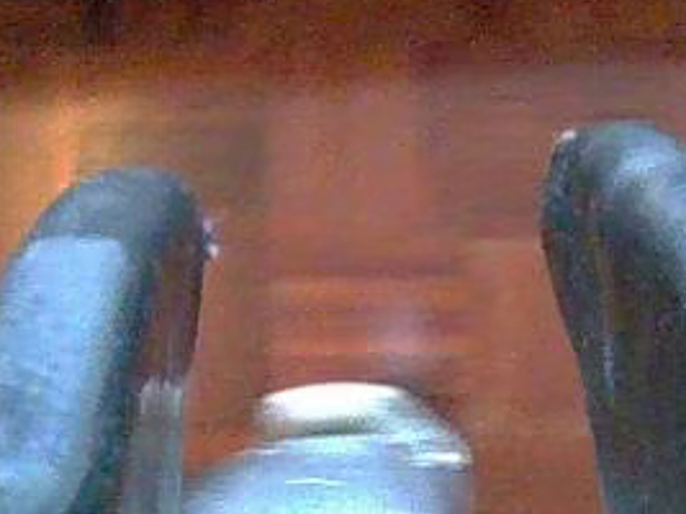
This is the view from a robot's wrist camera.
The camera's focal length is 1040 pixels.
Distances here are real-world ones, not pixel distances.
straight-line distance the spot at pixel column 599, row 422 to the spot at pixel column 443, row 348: 23.7 inches
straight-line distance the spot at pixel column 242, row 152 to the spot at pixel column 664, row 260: 25.2 inches
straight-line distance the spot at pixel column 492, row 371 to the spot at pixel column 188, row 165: 9.7 inches
